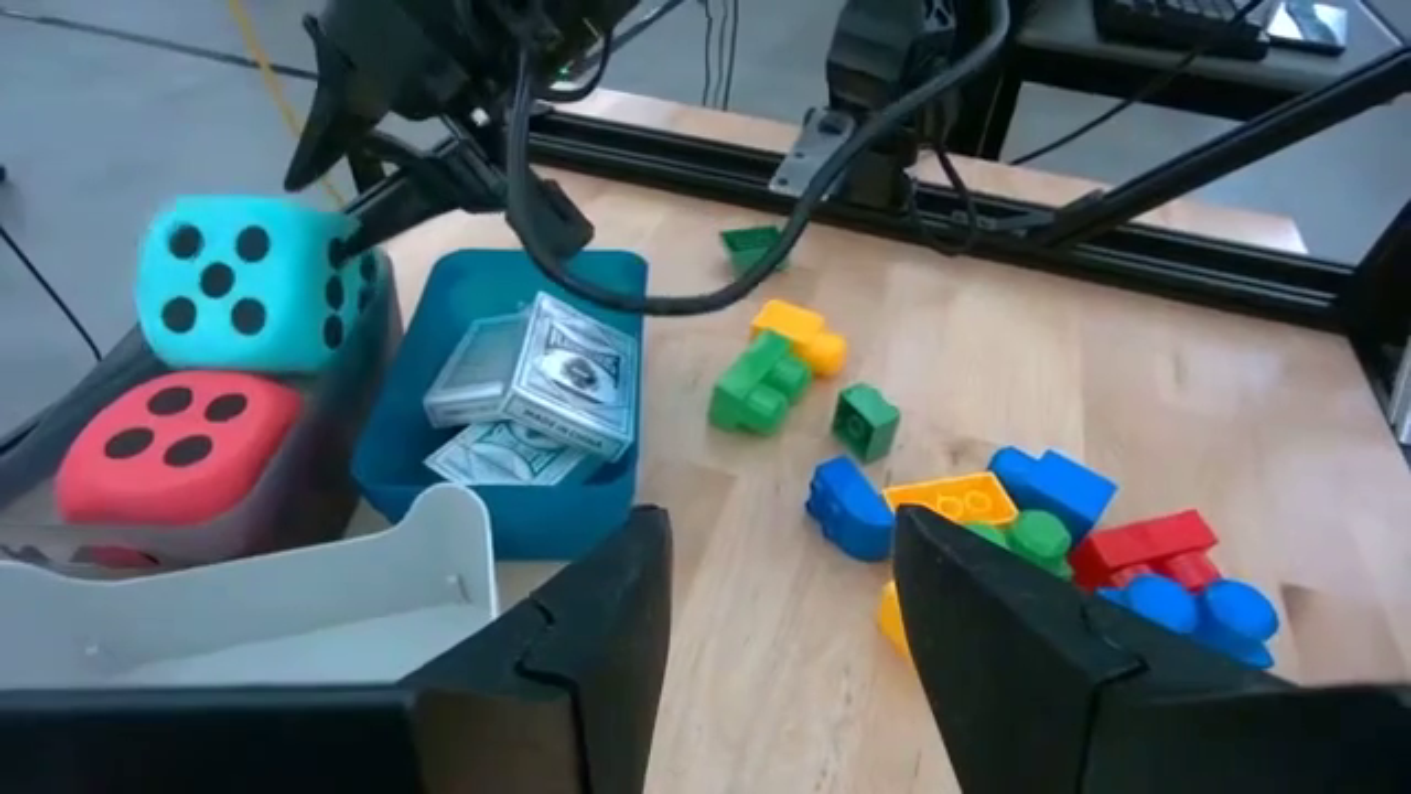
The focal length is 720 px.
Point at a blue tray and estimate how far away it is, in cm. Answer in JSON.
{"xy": [563, 517], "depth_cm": 32.7}
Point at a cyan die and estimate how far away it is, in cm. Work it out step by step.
Pixel: (239, 274)
Edge pixels: (245, 368), (255, 197)
Apparent size = sqrt((255 - 245)^2 + (368 - 197)^2) = 171 px
Physical size ≈ 7.9 cm
Depth = focal length * physical size / apparent size = 720 * 7.9 / 171 = 33.3 cm
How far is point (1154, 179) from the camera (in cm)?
50.9
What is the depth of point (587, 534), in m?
0.340
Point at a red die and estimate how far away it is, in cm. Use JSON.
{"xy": [166, 451], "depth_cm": 29.1}
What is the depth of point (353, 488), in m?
0.368
